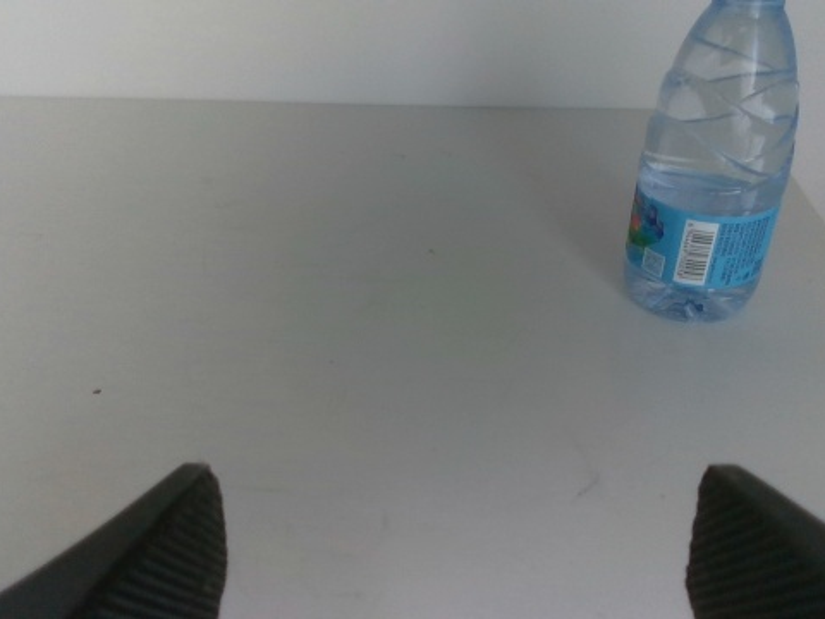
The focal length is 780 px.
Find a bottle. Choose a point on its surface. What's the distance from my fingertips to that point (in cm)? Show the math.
Where the fingertips would meet: at (464, 515), depth ≈ 11.9 cm
Bottle: at (721, 129), depth ≈ 32.7 cm
Forward = object depth - fingertip depth = 32.7 - 11.9 = 20.8 cm
Right of the fingertips ≈ 11.9 cm
Down from the fingertips ≈ -10.6 cm
Total distance = √(forward² + right² + down²) = √(20.8² + 11.9² + (-10.6)²) = 26.2 cm
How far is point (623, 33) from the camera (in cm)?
59.0
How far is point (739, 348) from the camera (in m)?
0.385
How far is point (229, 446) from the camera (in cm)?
32.9
